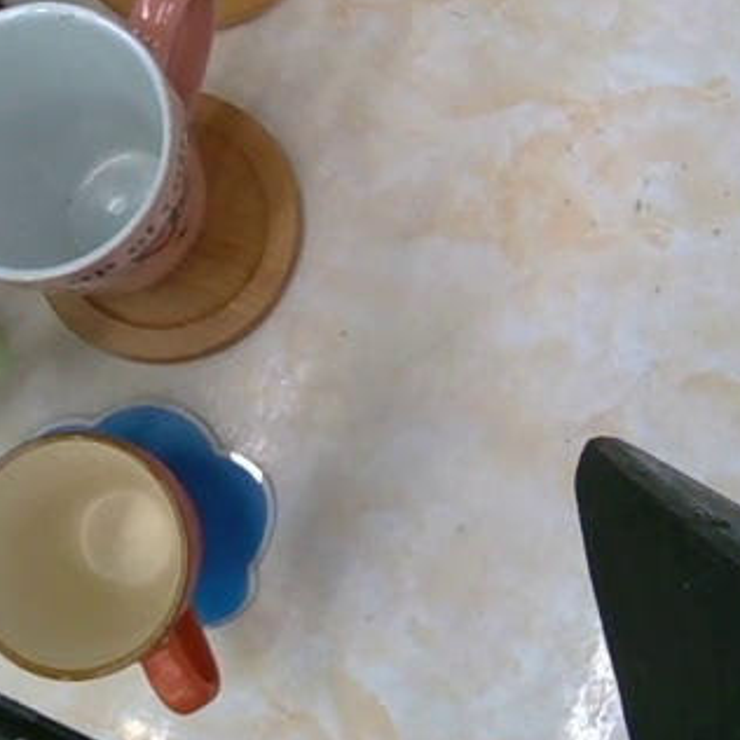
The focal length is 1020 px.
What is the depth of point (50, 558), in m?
0.288
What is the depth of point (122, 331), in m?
0.326
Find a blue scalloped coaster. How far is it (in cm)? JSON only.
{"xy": [228, 485], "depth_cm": 32.1}
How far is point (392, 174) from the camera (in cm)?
32.8
